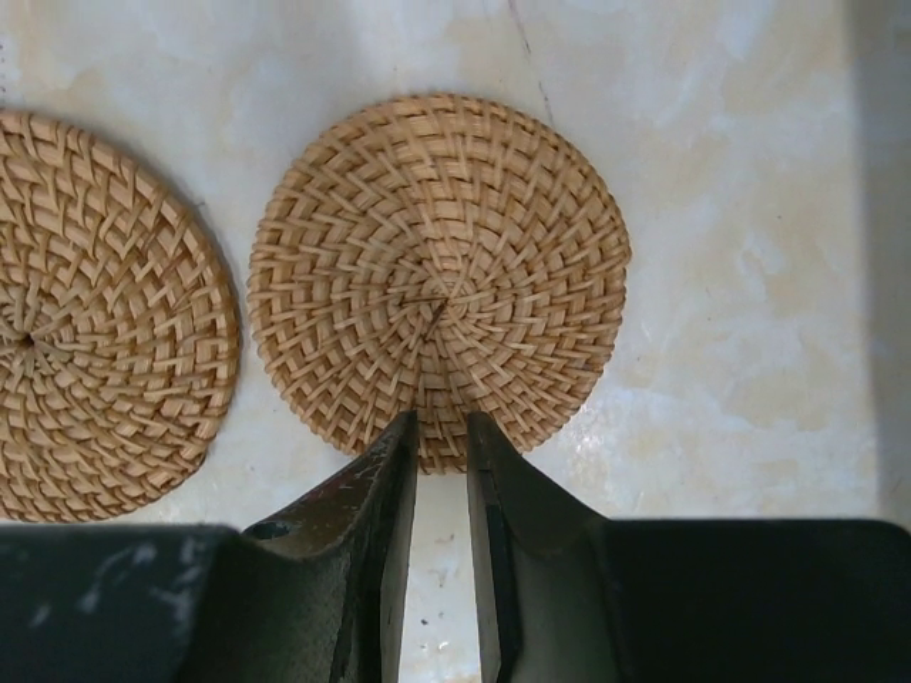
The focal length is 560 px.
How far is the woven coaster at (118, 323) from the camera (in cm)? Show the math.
True size ≈ 9.6 cm
Opposite edges: (118, 154), (118, 514)
Apparent size = 514 - 154 = 360 px
Distance from the camera = focal length · true size / apparent size = 560 · 9.6 / 360 = 14.9 cm
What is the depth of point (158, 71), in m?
0.130
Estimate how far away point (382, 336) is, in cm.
14.5
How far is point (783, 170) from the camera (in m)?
0.147
